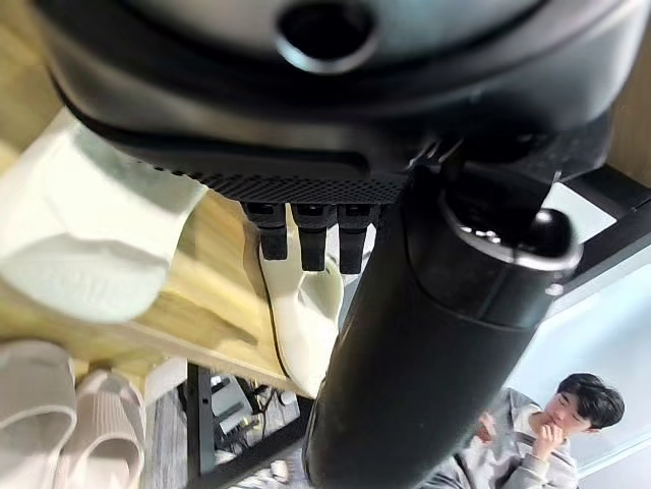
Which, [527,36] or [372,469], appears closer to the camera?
[527,36]

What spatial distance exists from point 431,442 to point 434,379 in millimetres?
23

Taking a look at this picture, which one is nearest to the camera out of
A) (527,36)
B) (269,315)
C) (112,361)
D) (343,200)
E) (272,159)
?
(527,36)

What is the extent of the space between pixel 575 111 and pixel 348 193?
0.151ft

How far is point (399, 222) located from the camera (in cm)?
6.0

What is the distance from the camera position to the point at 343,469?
9.3cm

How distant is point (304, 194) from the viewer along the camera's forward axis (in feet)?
0.265

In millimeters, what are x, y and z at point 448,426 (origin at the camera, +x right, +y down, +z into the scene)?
(26, 41, 74)

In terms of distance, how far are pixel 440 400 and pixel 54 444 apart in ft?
1.553

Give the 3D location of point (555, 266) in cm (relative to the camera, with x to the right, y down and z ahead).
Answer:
(3.7, 0.2, 5.2)

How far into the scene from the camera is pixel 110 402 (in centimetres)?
40.2

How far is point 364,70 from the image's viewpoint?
46 millimetres

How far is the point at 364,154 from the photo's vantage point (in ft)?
0.187

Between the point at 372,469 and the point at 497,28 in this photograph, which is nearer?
the point at 497,28

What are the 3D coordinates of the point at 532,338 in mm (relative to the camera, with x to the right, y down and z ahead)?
(40, 17, 64)

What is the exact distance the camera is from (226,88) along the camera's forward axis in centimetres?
4.8

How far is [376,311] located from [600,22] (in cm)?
5.6

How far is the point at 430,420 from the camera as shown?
0.242 feet

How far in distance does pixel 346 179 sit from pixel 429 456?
0.245ft

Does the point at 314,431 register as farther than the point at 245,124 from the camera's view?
Yes

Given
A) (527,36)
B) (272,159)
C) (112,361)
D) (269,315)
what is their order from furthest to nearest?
(112,361), (269,315), (272,159), (527,36)

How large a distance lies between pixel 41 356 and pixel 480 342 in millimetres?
510

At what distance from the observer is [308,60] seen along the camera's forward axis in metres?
0.045
